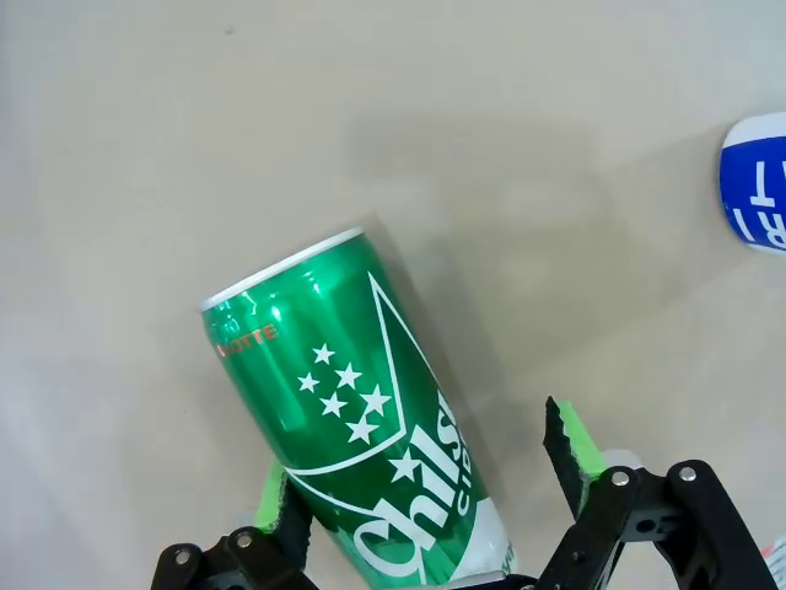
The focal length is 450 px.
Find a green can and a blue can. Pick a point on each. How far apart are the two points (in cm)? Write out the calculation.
Green can: pixel (357, 405), depth ~ 10.2 cm
Blue can: pixel (757, 184), depth ~ 10.7 cm
Offset in the image plane ~ 14.1 cm
Depth offset = 10.7 - 10.2 = 0.5 cm
Total distance = sqrt(offset in the image plane**2 + depth offset**2) = sqrt(14.1**2 + 0.5**2) = 14.1 cm
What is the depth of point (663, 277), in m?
0.140
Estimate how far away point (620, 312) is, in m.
0.144
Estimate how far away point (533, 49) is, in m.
0.124
